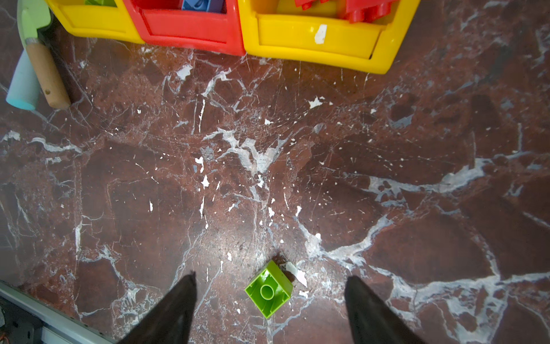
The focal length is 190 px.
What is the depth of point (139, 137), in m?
0.25
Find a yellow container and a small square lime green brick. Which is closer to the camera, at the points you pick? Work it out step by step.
Yellow container: pixel (289, 32), depth ≈ 15.2 cm
Small square lime green brick: pixel (268, 290), depth ≈ 18.4 cm
Comparison: 15.2 < 18.4
Answer: yellow container
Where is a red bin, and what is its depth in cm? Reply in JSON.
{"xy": [169, 26], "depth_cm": 18.6}
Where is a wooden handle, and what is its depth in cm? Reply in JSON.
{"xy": [52, 86], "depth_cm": 26.2}
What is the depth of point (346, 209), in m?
0.18
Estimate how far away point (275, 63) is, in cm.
19.8
